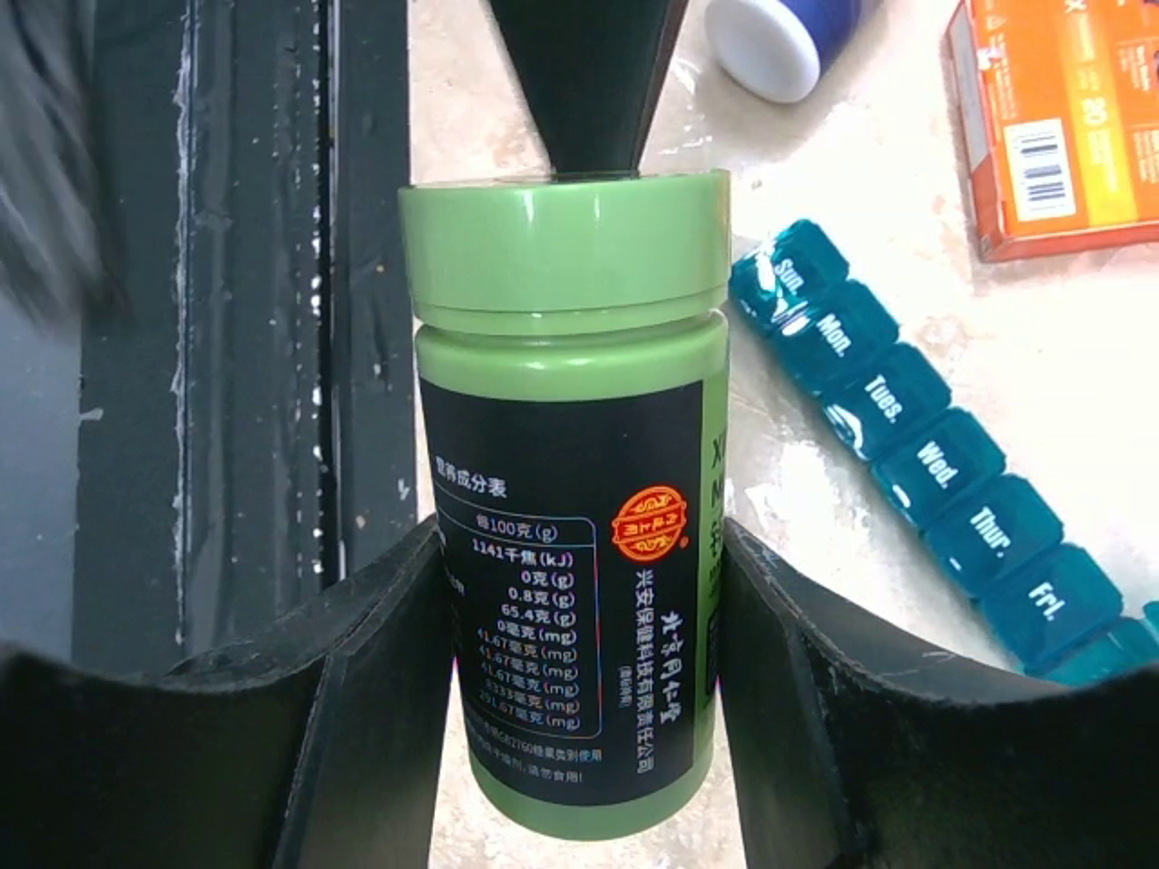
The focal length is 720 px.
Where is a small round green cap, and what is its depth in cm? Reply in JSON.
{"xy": [556, 252], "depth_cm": 8.8}
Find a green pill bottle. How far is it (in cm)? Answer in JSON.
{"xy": [573, 339], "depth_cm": 9.3}
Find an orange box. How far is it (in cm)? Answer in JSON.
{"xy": [1056, 76], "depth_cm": 25.0}
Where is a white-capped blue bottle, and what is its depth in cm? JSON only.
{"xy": [774, 46], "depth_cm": 25.5}
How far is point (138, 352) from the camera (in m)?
0.31
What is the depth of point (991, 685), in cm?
6.4
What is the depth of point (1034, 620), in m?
0.23
